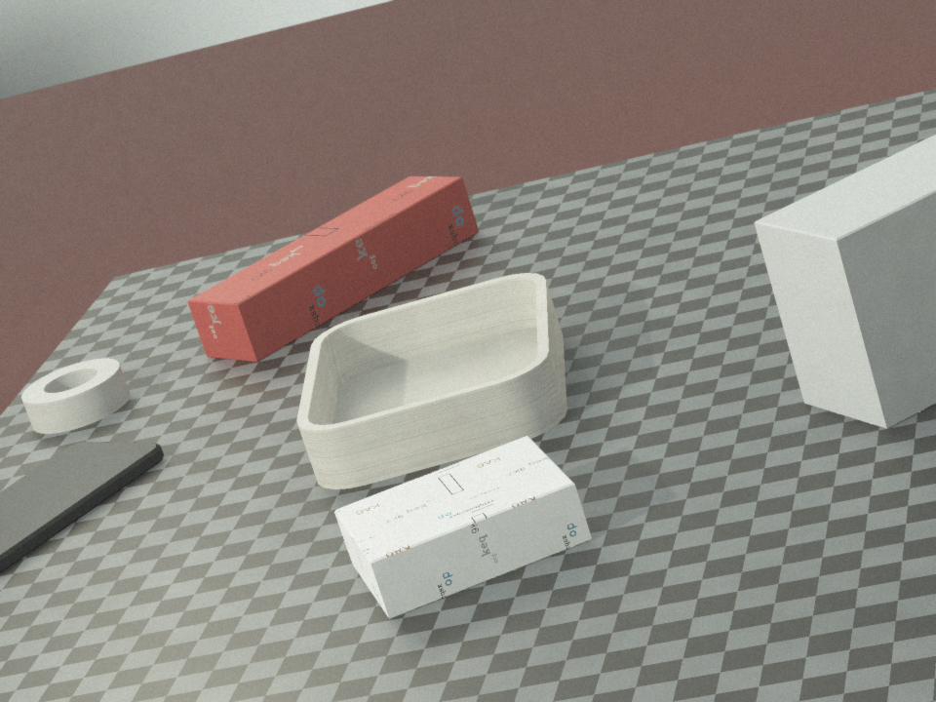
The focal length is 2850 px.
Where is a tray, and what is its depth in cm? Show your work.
Pixel: (431, 367)
Endpoints: (297, 419), (563, 344)
Span in pixels = √((563 − 297)² + (419 − 344)²) = 276 px
Actual span ≈ 14.3 cm
Distance = focal length × actual span / span in pixels = 2850 × 14.3 / 276 = 147.7 cm
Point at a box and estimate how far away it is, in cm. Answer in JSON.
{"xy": [332, 268], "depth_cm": 164.3}
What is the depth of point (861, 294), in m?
1.242
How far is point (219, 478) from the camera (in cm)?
145.5
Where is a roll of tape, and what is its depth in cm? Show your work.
Pixel: (75, 396)
Endpoints: (27, 414), (124, 377)
Span in pixels = √((124 − 27)² + (414 − 377)²) = 104 px
Actual span ≈ 5.8 cm
Distance = focal length × actual span / span in pixels = 2850 × 5.8 / 104 = 158.9 cm
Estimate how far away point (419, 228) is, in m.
1.685
